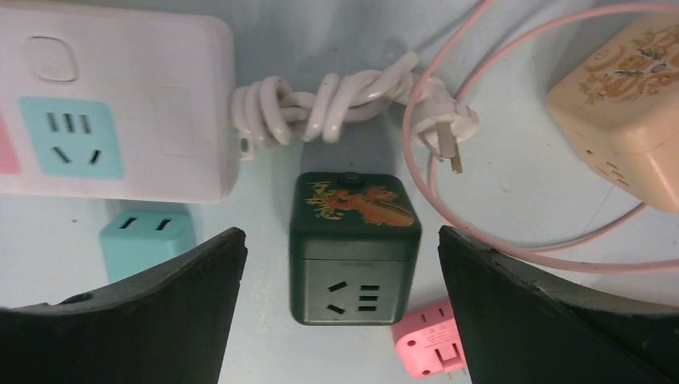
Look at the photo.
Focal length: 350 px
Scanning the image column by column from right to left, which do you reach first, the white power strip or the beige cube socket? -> the beige cube socket
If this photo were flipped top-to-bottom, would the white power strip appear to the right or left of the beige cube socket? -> left
